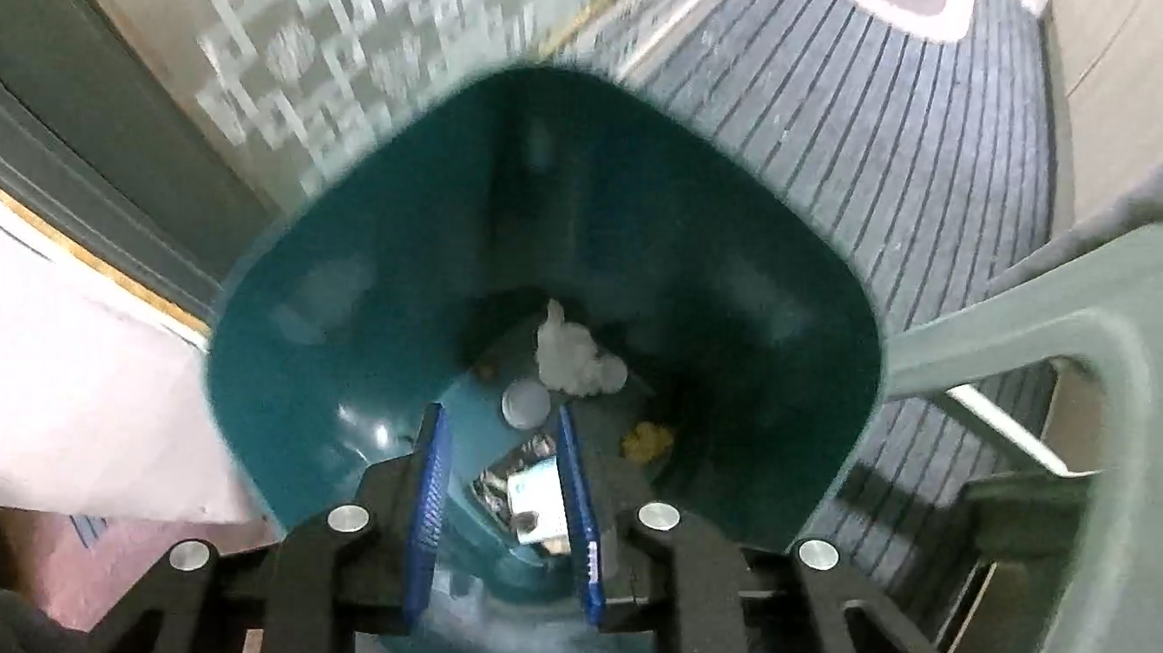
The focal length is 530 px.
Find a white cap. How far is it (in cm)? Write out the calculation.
Position in the image: (524, 403)
Edge pixels: (520, 378), (532, 429)
Apparent size = √((532 − 520)² + (429 − 378)²) = 52 px
True size ≈ 4.4 cm
Distance = focal length × true size / apparent size = 530 × 4.4 / 52 = 44.8 cm
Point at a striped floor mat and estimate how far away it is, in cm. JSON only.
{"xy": [893, 109], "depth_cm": 53.5}
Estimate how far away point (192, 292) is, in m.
0.246
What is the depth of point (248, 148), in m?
0.249
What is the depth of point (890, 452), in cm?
39.2
